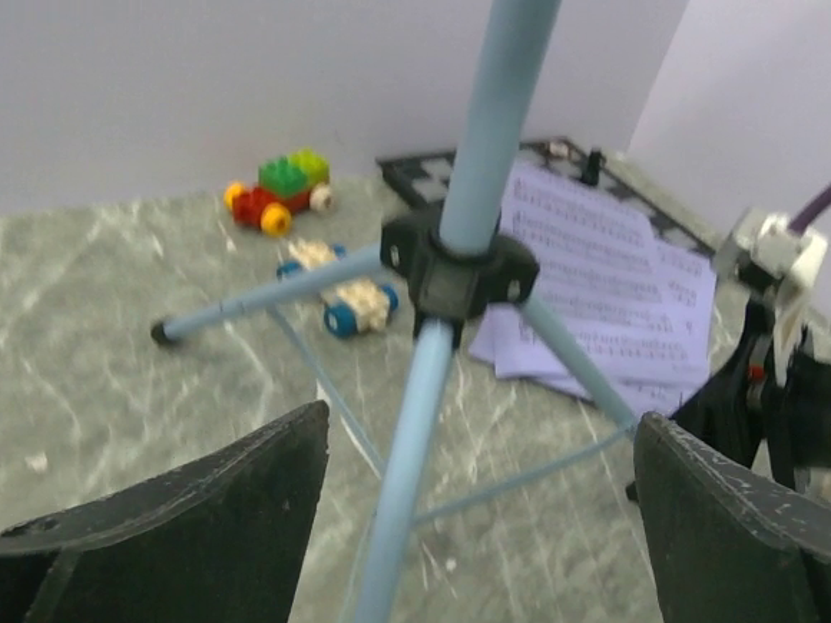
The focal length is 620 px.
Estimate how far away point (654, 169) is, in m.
0.95
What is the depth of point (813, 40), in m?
0.72
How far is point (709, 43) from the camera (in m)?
0.82
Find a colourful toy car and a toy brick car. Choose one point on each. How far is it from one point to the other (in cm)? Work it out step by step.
Colourful toy car: at (290, 192), depth ≈ 59.2 cm
Toy brick car: at (361, 301), depth ≈ 51.0 cm
Gap across the image ≈ 14.2 cm
Depth gap = 59.2 − 51.0 = 8.2 cm
Straight-line distance = √(gap across the image² + depth gap²) = √(14.2² + 8.2²) = 16.4 cm
